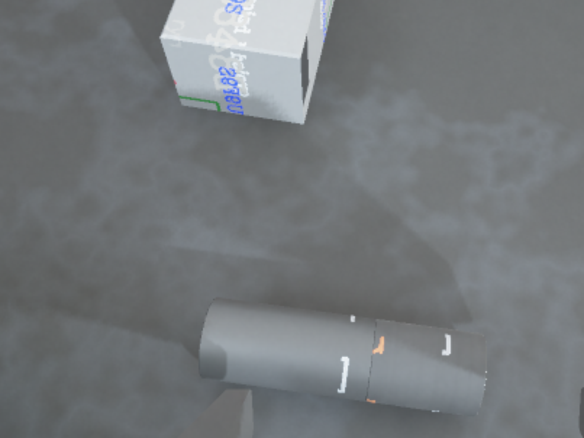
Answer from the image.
1. does the camera sit more than 80 mm from the box at <255, 5>
Yes
2. What depth does the camera see point <145, 134> at (millimetres)?
Approx. 210 mm
3. So is the battery at <344, 356> further from the camera than 400 mm, would you say?
No
4. Less than 90 mm from the camera: is that where point <263, 93> is?
No
5. Can you see whether point <205, 116> or point <34, 354> is farther from the camera?
Point <205, 116>
6. How far do you reckon the box at <255, 5> is from the battery at <344, 356> (millimetres)?
Approx. 106 mm
7. At what distance from the camera does point <165, 106> appear (millimetres)?
Approx. 215 mm
8. how far away is point <513, 134> from point <205, 116>
Answer in millimetres.
Approx. 102 mm
